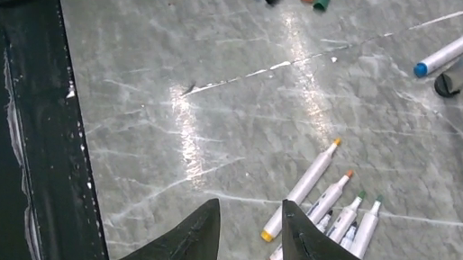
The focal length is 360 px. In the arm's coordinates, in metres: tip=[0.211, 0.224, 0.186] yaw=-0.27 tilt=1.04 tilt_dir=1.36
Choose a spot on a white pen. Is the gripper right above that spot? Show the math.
White pen: pixel (312, 175)
Going straight down, the gripper lands at: (274, 215)
Error right in the image ~ 0.033 m
Error up in the image ~ 0.034 m
Image right, in the arm's axes = (cos(yaw), sin(yaw)) = (cos(-0.27), sin(-0.27)) = (0.964, -0.267)
Image up, in the arm's axes = (-sin(yaw), cos(yaw)) = (0.267, 0.964)
Move = error right * image right + error up * image up = 0.033 * (0.964, -0.267) + 0.034 * (0.267, 0.964) = (0.041, 0.024) m
New position = tip + move = (0.211, 0.224) + (0.041, 0.024) = (0.252, 0.248) m
Length of the move = sqrt(0.041**2 + 0.024**2) = 0.048 m
Lined up (within 0.02 m)? 0.048 >= 0.02, so no
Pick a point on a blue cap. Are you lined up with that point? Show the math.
Blue cap: pixel (420, 69)
Going straight down, the gripper lands at: (274, 215)
Error right in the image ~ 0.131 m
Error up in the image ~ 0.130 m
Image right, in the arm's axes = (cos(yaw), sin(yaw)) = (cos(-0.27), sin(-0.27)) = (0.964, -0.267)
Image up, in the arm's axes = (-sin(yaw), cos(yaw)) = (0.267, 0.964)
Move = error right * image right + error up * image up = 0.131 * (0.964, -0.267) + 0.130 * (0.267, 0.964) = (0.161, 0.090) m
New position = tip + move = (0.211, 0.224) + (0.161, 0.090) = (0.372, 0.314) m
Length of the move = sqrt(0.161**2 + 0.090**2) = 0.184 m
Lined up (within 0.02 m)? 0.184 >= 0.02, so no
